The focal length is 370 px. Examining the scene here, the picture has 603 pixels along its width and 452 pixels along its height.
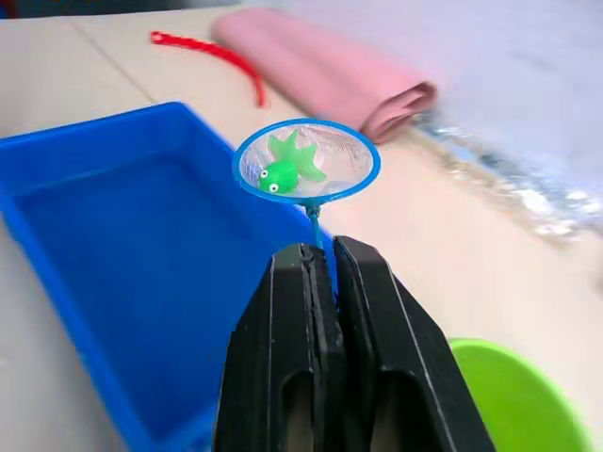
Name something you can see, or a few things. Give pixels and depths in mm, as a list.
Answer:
- green toy fish (287, 165): 178 mm

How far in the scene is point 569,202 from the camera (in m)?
0.560

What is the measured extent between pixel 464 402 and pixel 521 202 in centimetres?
60.1

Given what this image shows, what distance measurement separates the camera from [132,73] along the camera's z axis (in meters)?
0.595

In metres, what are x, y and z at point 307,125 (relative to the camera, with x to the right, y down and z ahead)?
(0.002, -0.051, 0.190)

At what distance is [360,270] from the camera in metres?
0.073

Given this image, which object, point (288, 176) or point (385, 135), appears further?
point (385, 135)

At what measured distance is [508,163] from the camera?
61.0 centimetres

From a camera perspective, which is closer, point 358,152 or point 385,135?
point 358,152

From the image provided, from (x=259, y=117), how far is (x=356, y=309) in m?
0.551

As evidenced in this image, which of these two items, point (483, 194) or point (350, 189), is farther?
point (483, 194)

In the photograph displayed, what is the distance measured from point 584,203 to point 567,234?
66 mm

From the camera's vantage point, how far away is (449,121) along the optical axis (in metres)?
0.673

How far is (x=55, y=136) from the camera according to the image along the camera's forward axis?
318mm

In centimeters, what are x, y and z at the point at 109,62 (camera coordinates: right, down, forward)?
(-32.0, -26.9, 60.3)

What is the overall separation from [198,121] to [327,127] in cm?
24.5

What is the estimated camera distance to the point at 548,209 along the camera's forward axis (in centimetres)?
55.0

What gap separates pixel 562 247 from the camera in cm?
52.5
